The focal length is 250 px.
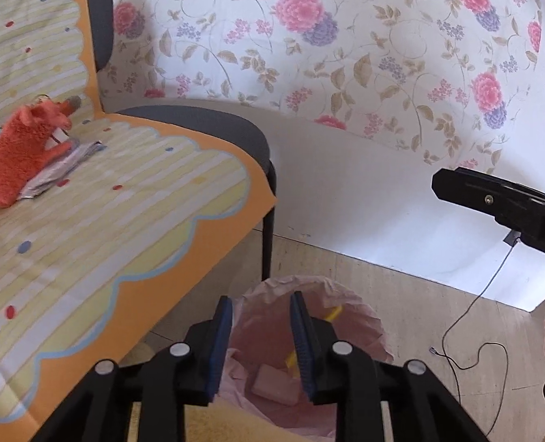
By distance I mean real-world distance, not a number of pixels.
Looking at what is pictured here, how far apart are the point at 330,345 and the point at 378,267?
33.27 inches

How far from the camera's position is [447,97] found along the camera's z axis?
0.446 m

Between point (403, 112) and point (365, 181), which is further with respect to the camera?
point (365, 181)

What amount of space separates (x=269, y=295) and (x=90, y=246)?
0.285 meters

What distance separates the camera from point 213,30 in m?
0.473

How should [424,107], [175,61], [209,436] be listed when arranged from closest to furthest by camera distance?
[209,436], [424,107], [175,61]

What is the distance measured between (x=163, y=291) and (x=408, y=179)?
669 millimetres

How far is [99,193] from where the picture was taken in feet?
0.600

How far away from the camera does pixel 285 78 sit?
0.530 meters

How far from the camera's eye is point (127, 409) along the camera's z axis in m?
0.053

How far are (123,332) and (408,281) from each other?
917 mm

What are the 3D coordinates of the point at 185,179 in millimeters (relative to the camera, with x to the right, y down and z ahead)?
(-77, -38, 211)

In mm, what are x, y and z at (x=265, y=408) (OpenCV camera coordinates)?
(-9, 348, 372)

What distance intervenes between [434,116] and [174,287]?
0.657 metres

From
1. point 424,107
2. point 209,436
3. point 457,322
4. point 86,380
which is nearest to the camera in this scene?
point 86,380

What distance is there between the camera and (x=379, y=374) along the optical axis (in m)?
0.066

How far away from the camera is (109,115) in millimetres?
347

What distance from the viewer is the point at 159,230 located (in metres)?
0.166

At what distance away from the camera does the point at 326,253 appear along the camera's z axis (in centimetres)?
83.5

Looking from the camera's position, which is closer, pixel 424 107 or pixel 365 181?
pixel 424 107

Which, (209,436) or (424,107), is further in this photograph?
(424,107)

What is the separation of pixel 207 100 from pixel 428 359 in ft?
3.279

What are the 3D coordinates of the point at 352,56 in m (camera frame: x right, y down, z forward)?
(0.184, -0.379, 0.460)
